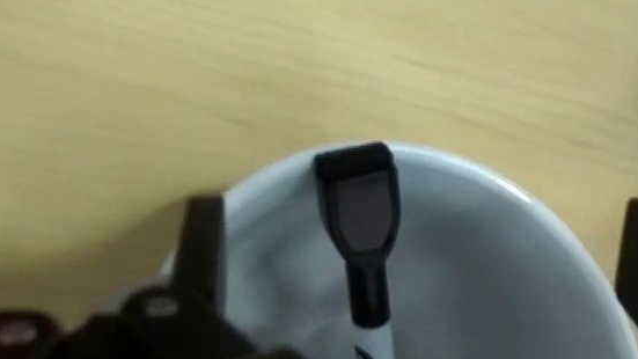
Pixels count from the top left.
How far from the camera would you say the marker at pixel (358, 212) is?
Approximately 19.3 cm

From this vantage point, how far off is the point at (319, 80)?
Approximately 30.9 cm

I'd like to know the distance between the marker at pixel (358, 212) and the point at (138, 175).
Approximately 11.2 cm

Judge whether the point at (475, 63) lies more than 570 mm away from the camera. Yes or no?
No

